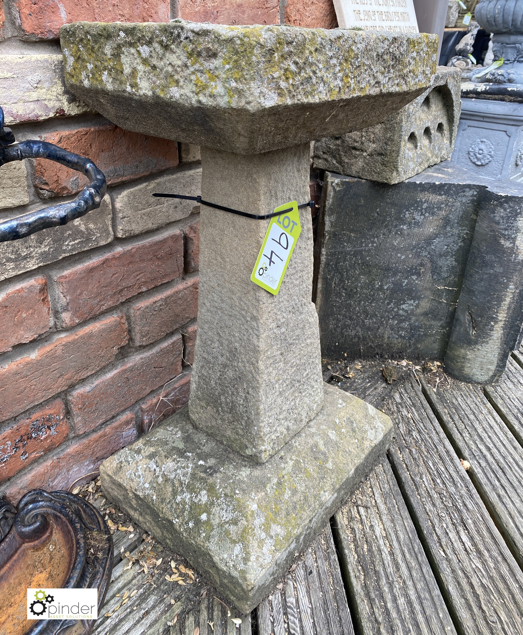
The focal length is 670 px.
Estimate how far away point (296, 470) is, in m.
0.92
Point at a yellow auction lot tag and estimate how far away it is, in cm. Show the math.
Location: (277, 248)
Edges: (264, 288), (293, 201)
Size in the image = sqrt((293 - 264)**2 + (288 - 201)**2) = 92 px
True size ~ 11.2 cm
Depth = focal length * true size / size in the image = 670 * 11.2 / 92 = 81.6 cm
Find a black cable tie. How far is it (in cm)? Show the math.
Location: (235, 211)
Edges: (153, 195), (312, 208)
Size in the image = sqrt((312 - 153)**2 + (208 - 195)**2) = 160 px
True size ~ 18.5 cm
Depth = focal length * true size / size in the image = 670 * 18.5 / 160 = 77.5 cm
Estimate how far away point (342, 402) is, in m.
1.06
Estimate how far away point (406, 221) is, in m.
1.23
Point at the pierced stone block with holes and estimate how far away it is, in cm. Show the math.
Location: (399, 137)
Edges: (319, 167), (460, 105)
Size in the image = sqrt((460 - 319)**2 + (167 - 105)**2) = 154 px
True size ~ 27.9 cm
Depth = focal length * true size / size in the image = 670 * 27.9 / 154 = 121.4 cm
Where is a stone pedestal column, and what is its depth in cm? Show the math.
Location: (247, 316)
Edges: (252, 156), (257, 461)
Size in the image = sqrt((257 - 252)**2 + (461 - 156)**2) = 305 px
True size ~ 39.3 cm
Depth = focal length * true size / size in the image = 670 * 39.3 / 305 = 86.3 cm
